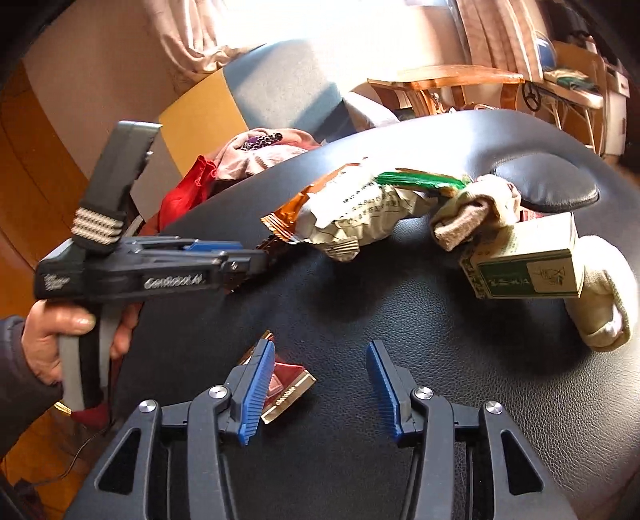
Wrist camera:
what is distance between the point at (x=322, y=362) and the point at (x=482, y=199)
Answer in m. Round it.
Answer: 0.14 m.
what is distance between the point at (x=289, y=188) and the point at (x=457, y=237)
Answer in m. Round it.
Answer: 0.27 m.
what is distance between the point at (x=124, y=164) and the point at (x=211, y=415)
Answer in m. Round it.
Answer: 0.13 m.
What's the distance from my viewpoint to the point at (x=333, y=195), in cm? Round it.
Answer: 17 cm.
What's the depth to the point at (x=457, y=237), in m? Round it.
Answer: 0.11 m.
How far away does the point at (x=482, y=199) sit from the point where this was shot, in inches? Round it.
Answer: 4 in.
